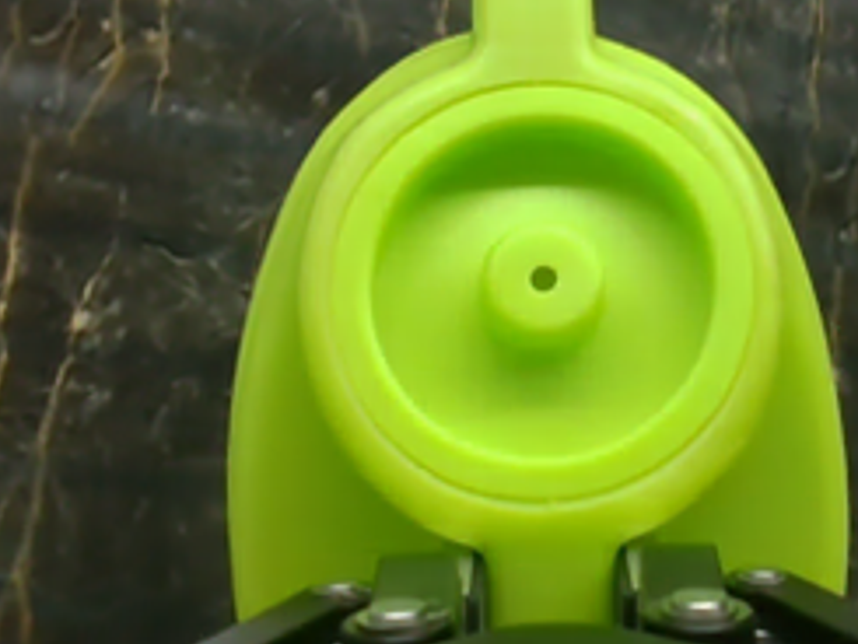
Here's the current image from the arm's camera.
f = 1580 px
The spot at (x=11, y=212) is 0.0cm above the table.
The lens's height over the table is 55.5cm.
